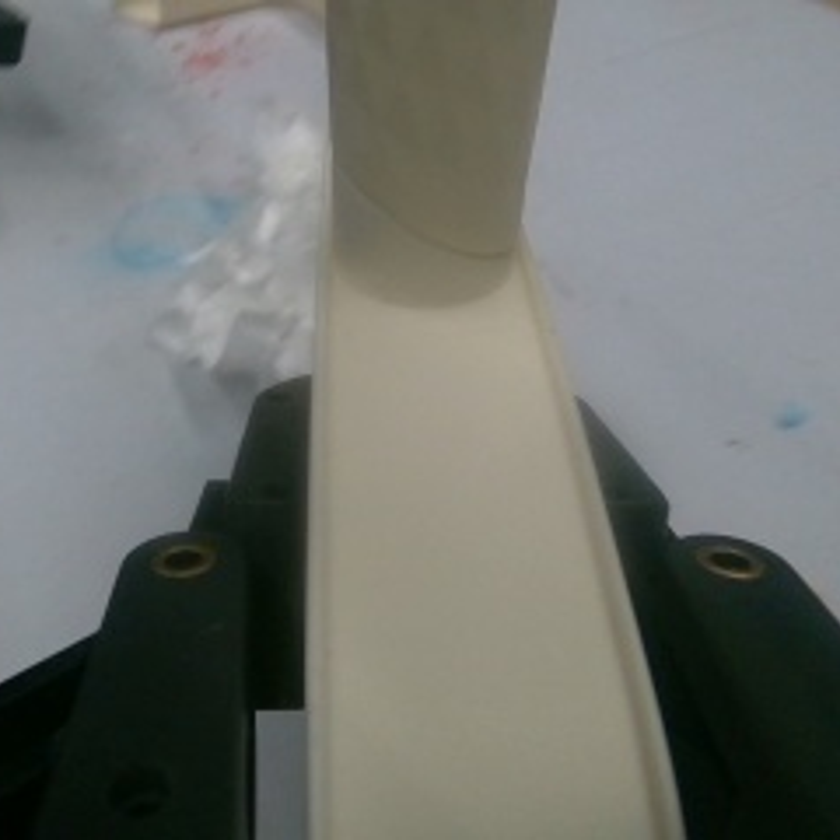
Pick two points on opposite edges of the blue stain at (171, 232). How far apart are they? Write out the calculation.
Actual span ≈ 4.3 cm
Endpoints: (109, 243), (230, 222)
Apparent span = sqrt((230 - 109)^2 + (243 - 222)^2) = 123 px
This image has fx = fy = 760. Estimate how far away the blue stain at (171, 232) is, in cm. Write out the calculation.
Depth = focal length * actual span / apparent span = 760 * 4.3 / 123 = 26.6 cm
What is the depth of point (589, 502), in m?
0.078
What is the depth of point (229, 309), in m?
0.247
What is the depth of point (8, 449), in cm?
21.1
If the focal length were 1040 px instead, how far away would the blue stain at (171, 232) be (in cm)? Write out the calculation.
Depth = focal length * actual span / apparent span = 1040 * 4.3 / 123 = 36.4 cm
